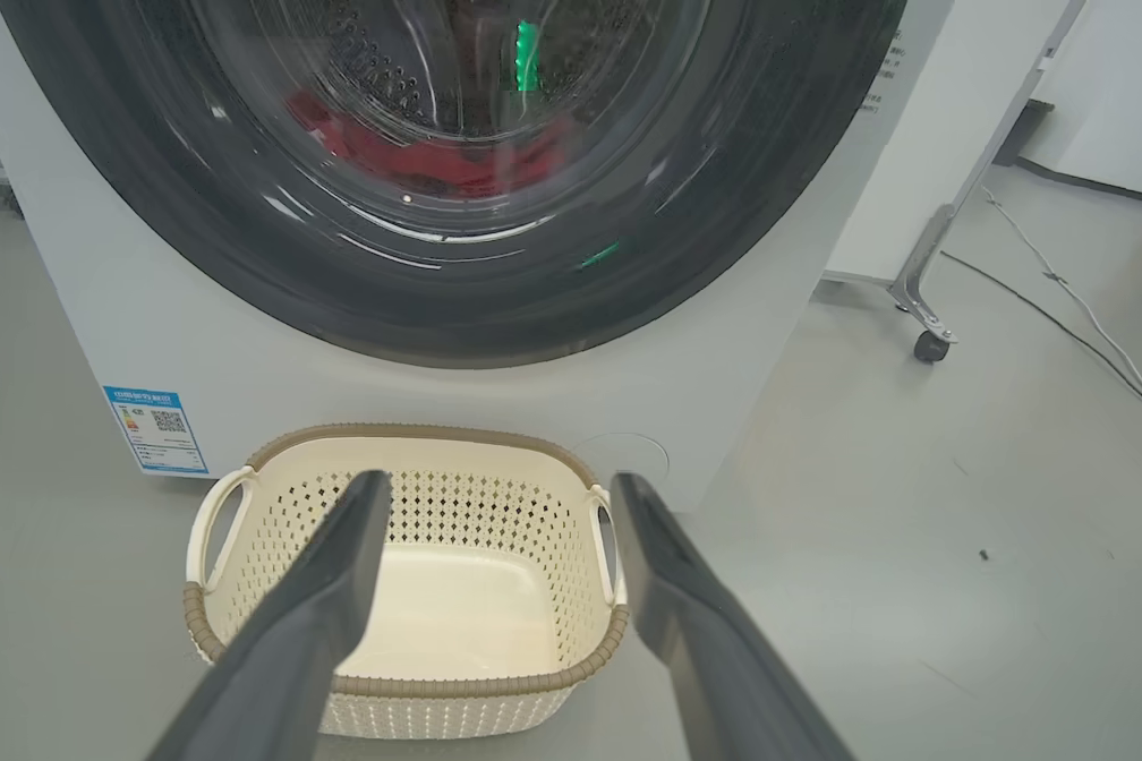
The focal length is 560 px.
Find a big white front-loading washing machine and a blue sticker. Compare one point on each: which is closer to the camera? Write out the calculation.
Big white front-loading washing machine: pixel (467, 213), depth ≈ 36.1 cm
Blue sticker: pixel (150, 409), depth ≈ 44.8 cm
Depths: 36.1 < 44.8
Answer: big white front-loading washing machine
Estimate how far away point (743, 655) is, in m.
0.070
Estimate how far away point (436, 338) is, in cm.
36.4
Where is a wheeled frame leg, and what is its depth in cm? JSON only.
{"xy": [904, 290], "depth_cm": 94.8}
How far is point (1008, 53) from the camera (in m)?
0.725
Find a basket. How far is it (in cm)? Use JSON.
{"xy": [496, 618], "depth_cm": 45.4}
